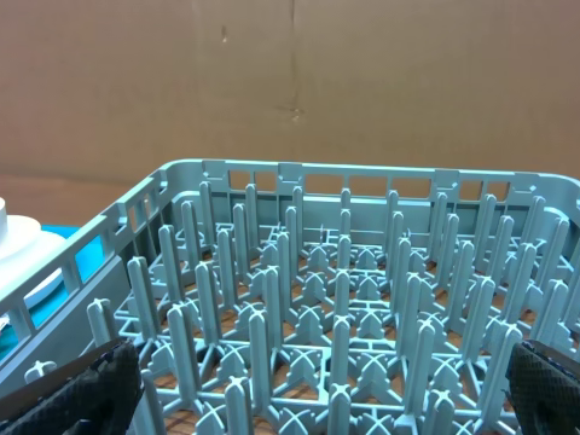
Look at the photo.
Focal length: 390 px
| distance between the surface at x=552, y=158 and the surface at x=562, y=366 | 58.0 cm |
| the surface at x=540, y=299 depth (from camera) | 37.1 cm |
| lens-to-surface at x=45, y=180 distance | 73.2 cm |
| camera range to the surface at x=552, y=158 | 53.6 cm |
